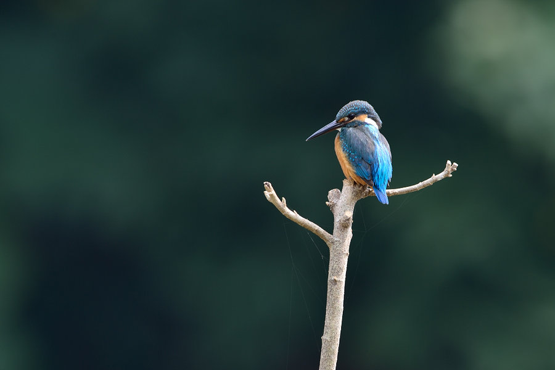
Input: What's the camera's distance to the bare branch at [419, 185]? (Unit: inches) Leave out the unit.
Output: 42.7
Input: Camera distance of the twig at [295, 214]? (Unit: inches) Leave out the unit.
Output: 40.2
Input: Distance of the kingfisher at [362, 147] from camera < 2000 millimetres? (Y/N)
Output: Y
